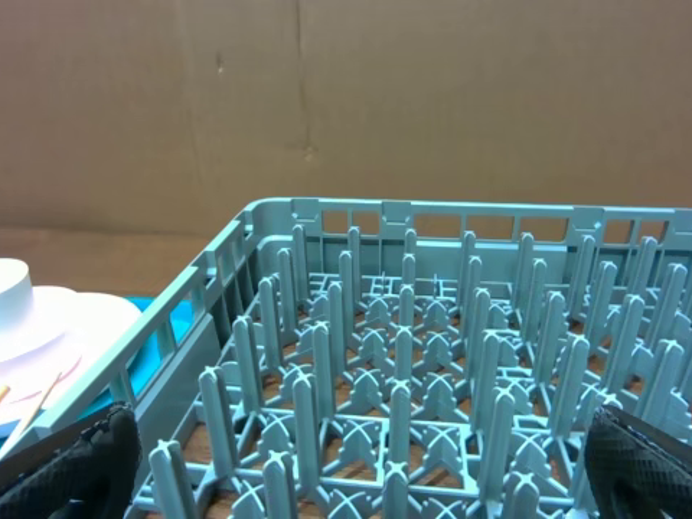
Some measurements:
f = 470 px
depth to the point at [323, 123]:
58.0 centimeters
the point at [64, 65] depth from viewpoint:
60.6 centimeters
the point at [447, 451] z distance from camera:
29.4 centimeters
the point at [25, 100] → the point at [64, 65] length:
8.4 centimeters
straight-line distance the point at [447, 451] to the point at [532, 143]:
39.7 centimeters
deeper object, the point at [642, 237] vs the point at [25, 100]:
the point at [25, 100]
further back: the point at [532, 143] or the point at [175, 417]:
the point at [532, 143]
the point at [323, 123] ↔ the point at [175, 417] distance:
39.0 centimeters
